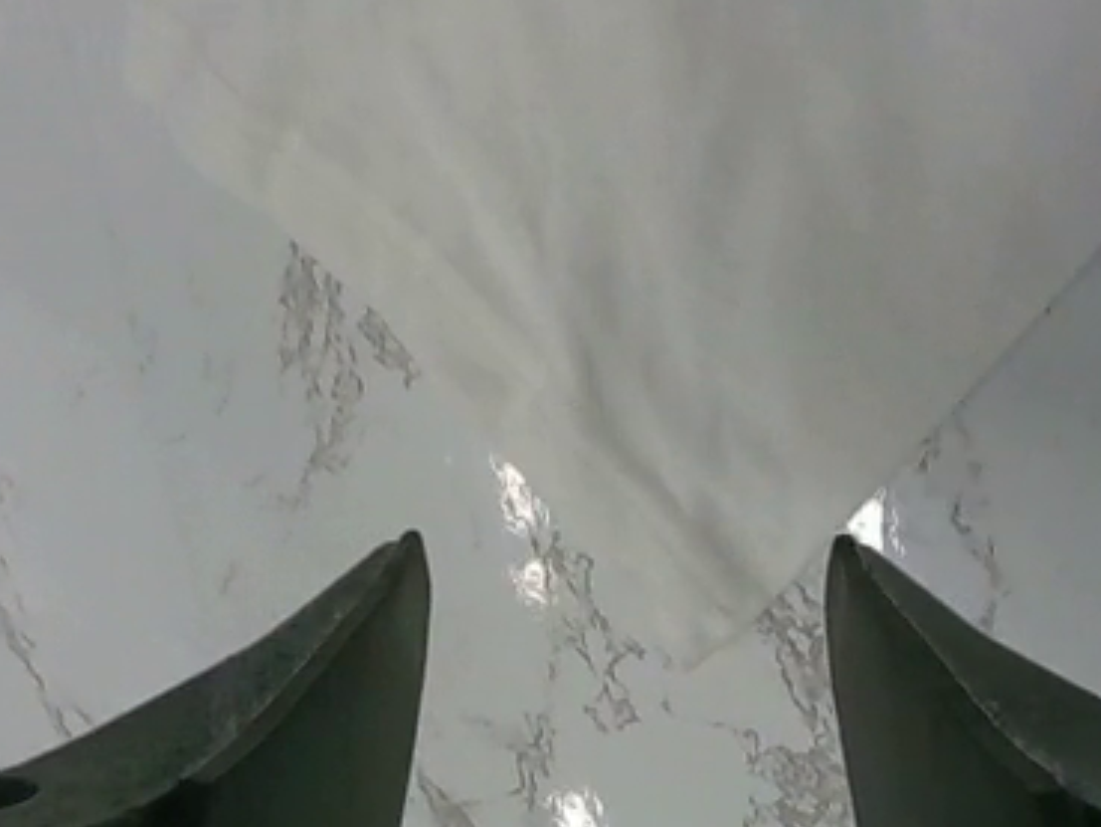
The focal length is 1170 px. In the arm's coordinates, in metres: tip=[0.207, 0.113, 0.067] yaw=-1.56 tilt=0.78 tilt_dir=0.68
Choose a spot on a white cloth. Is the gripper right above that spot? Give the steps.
White cloth: at (714, 46)
Where the gripper would land: (798, 453)
Offset right in the picture: about -0.015 m
Offset up in the picture: about 0.065 m
Picture right, in the arm's axes = (cos(yaw), sin(yaw)) = (cos(-1.56), sin(-1.56)) = (0.011, -1.000)
Picture up, in the arm's axes = (-sin(yaw), cos(yaw)) = (1.000, 0.011)
Move = offset right * picture right + offset up * picture up = -0.015 * (0.011, -1.000) + 0.065 * (1.000, 0.011) = (0.065, 0.016) m
Target = tip + move = (0.207, 0.113) + (0.065, 0.016) = (0.272, 0.129) m
Length of the move = sqrt(0.065^2 + 0.016^2) = 0.067 m
Lined up (within 0.02 m)? 0.067 >= 0.02, so no
